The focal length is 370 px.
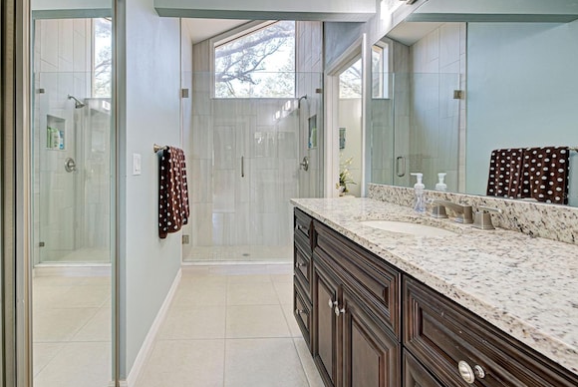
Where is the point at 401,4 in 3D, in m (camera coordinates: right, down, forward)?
(0.68, -1.16, 2.30)

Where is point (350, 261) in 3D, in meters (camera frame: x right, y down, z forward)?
(0.22, 0.24, 1.32)

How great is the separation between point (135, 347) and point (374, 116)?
86.0 inches

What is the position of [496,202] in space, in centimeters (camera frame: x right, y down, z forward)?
(80, 4, 146)

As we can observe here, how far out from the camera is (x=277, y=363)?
2.09 meters

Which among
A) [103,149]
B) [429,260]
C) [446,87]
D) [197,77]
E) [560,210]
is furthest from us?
[197,77]

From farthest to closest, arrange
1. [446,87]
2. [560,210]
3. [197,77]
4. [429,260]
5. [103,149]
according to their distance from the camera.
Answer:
[197,77] → [446,87] → [103,149] → [560,210] → [429,260]

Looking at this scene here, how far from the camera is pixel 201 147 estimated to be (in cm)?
409

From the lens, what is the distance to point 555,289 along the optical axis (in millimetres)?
687

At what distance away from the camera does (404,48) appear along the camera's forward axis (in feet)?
7.88

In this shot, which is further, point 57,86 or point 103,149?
point 103,149

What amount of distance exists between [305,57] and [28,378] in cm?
440

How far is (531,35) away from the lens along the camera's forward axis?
1.33 meters

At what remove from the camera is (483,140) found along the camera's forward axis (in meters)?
1.60

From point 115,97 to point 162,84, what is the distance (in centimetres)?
115

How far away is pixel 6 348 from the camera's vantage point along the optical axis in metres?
0.97

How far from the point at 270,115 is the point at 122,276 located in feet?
9.21

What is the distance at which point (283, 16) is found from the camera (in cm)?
276

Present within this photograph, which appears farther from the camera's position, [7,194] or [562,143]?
[562,143]

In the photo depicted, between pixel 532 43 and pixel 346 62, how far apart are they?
2270 mm

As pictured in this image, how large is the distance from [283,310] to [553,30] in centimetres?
238

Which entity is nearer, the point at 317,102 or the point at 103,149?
the point at 103,149

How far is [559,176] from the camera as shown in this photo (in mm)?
1194
